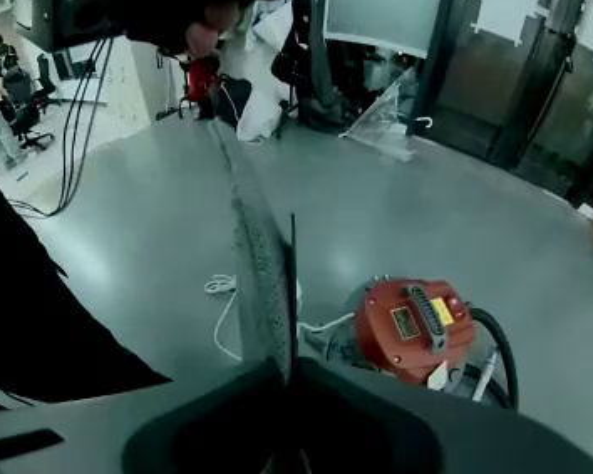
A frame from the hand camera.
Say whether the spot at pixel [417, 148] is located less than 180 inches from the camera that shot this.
Yes
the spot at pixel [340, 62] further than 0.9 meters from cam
Yes
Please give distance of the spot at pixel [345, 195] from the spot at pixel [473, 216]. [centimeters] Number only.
80.6
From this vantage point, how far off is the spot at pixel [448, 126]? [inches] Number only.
73.5
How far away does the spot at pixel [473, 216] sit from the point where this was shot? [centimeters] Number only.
137.4
